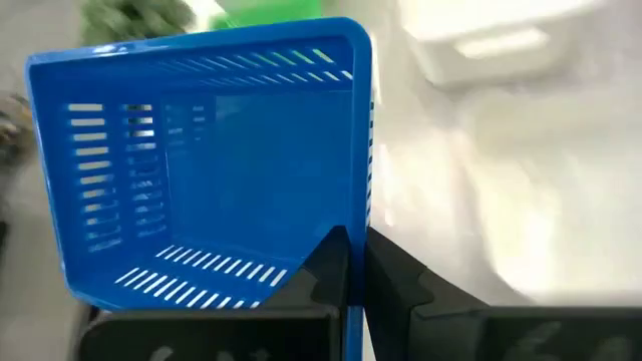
Question: What's the camera's distance to the point at <564, 261>?
Answer: 0.24 metres

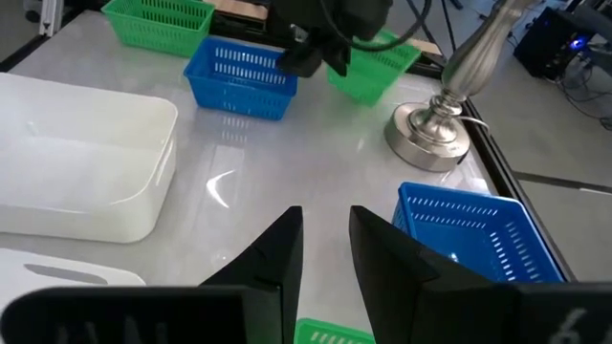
Question: What's the camera's distance to the point at <587, 64>?
Answer: 3.01 metres

